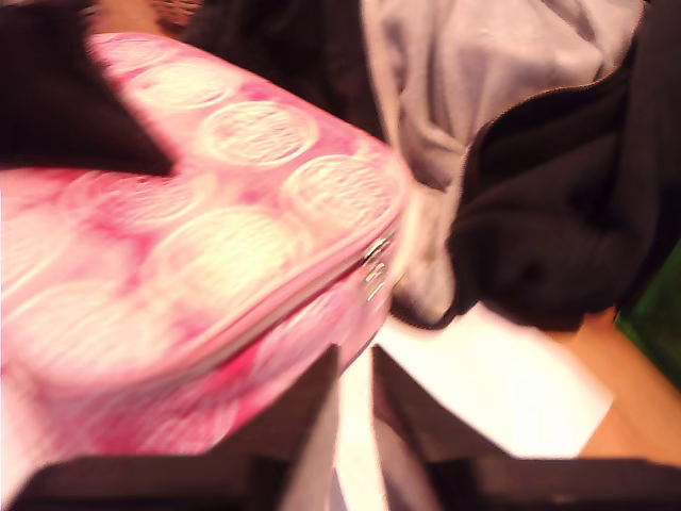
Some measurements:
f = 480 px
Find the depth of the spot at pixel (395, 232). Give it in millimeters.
Measured from the camera, the spot at pixel (395, 232) is 228 mm away.

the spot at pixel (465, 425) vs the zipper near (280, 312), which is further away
Depth comparison of the spot at pixel (465, 425) and the zipper near (280, 312): the farther is the zipper near (280, 312).

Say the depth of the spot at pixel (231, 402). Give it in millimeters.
The camera sees the spot at pixel (231, 402) at a depth of 185 mm.

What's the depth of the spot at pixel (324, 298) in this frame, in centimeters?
The estimated depth of the spot at pixel (324, 298) from the camera is 19.6 cm.

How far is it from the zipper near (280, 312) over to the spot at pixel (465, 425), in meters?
The Euclidean distance from the zipper near (280, 312) to the spot at pixel (465, 425) measures 0.102 m.

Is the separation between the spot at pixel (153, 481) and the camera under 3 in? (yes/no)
yes

